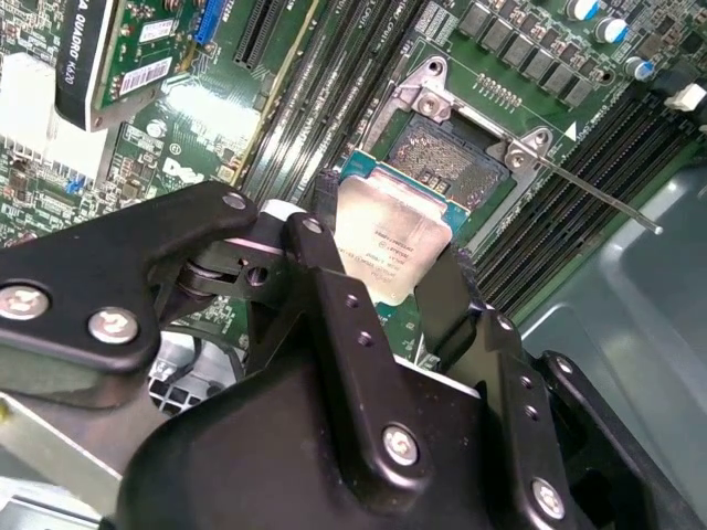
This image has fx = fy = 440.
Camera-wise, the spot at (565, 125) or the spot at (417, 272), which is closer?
spot at (417, 272)
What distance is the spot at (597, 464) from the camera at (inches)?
3.6
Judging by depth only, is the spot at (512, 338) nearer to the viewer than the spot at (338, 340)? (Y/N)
N
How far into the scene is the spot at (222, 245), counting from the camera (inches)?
3.8
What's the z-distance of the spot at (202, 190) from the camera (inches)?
3.9
